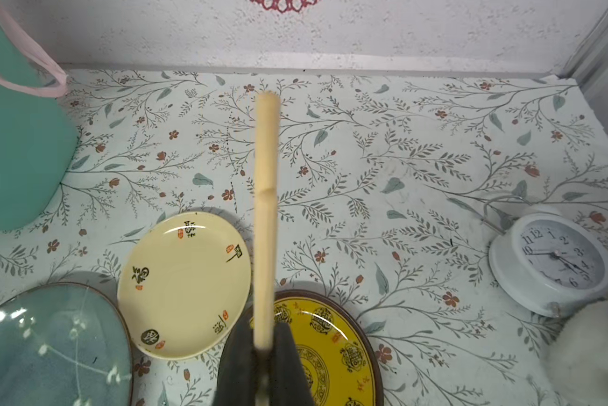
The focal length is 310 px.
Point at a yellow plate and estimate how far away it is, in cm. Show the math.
Position in the image: (183, 287)
Edges: (161, 222), (210, 347)
Apparent span = sqrt((210 - 161)^2 + (347 - 222)^2) = 134 px
Actual span ≈ 15.1 cm
Distance = focal length * actual span / apparent span = 310 * 15.1 / 134 = 34.9 cm
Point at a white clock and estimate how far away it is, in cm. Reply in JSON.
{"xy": [551, 266], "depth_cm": 30.4}
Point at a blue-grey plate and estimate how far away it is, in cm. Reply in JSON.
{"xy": [31, 387], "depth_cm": 31.9}
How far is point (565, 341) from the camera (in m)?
0.28
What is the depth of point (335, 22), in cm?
52.7
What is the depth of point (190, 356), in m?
0.31
